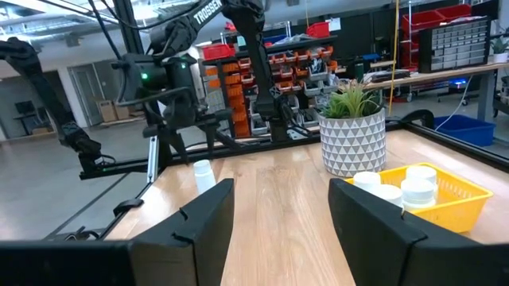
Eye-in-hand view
Up or down relative to the camera picture to get the arm pointing at the yellow basket at (455,213)? Answer in JSON.
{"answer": "down"}
What's the sideways correction so the jaws line up with the patterned plant pot at (352,136) (mm)? Answer in JSON. Count right as positive.
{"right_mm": 174}
Which side of the fingers is the yellow basket at (455,213) on, and how far over (mm)? Answer in JSON. Positive means right.
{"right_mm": 231}
The patterned plant pot at (352,136) — how far ahead of the fingertips along the approach axis (mm)? Answer in JSON.
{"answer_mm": 376}
